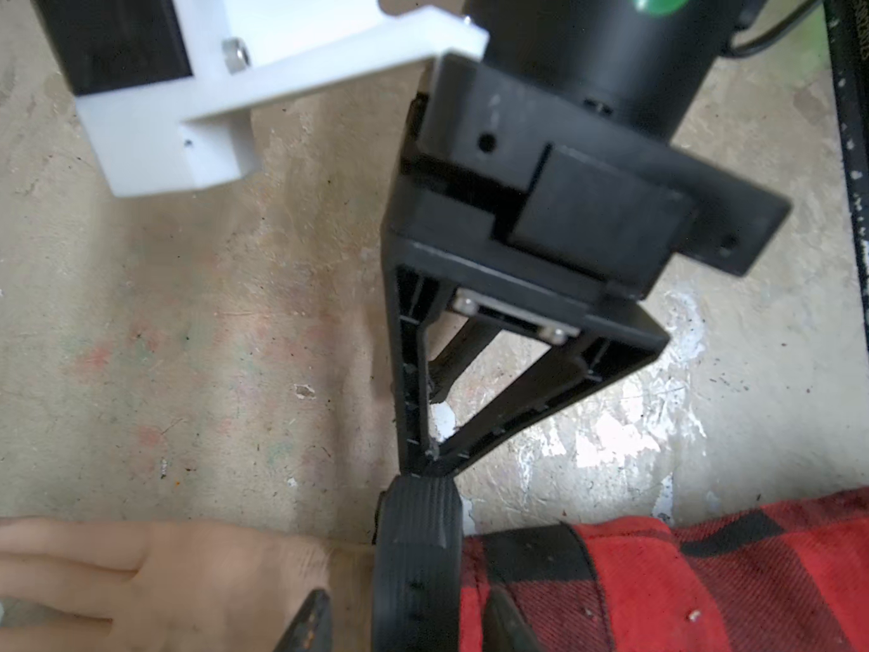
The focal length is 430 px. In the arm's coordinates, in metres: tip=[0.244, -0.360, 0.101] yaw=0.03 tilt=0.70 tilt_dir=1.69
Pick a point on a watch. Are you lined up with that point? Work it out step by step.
Watch: pixel (416, 593)
Going straight down, the gripper lands at: (414, 601)
Offset right in the picture ~ 0.000 m
Offset up in the picture ~ 0.002 m
Picture right, in the arm's axes = (cos(yaw), sin(yaw)) = (cos(0.03), sin(0.03)) = (1.000, 0.030)
Picture up, in the arm's axes = (-sin(yaw), cos(yaw)) = (-0.030, 1.000)
Move = offset right * picture right + offset up * picture up = 0.000 * (1.000, 0.030) + 0.002 * (-0.030, 1.000) = (0.000, 0.002) m
Goal = tip + move = (0.244, -0.360) + (0.000, 0.002) = (0.244, -0.358) m
Distance to move = sqrt(0.000**2 + 0.002**2) = 0.002 m
Lined up (within 0.02 m)? 0.002 < 0.02, so yes
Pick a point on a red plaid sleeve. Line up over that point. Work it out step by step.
Red plaid sleeve: pixel (729, 625)
Going straight down, the gripper lands at: (414, 601)
Offset right in the picture ~ 0.092 m
Offset up in the picture ~ -0.013 m
Picture right, in the arm's axes = (cos(yaw), sin(yaw)) = (cos(0.03), sin(0.03)) = (1.000, 0.030)
Picture up, in the arm's axes = (-sin(yaw), cos(yaw)) = (-0.030, 1.000)
Move = offset right * picture right + offset up * picture up = 0.092 * (1.000, 0.030) + (-0.013) * (-0.030, 1.000) = (0.092, -0.010) m
Goal = tip + move = (0.244, -0.360) + (0.092, -0.010) = (0.336, -0.370) m
Distance to move = sqrt(0.092**2 + (-0.010)**2) = 0.093 m
Already lined up (within 0.02 m)? 0.093 >= 0.02, so no
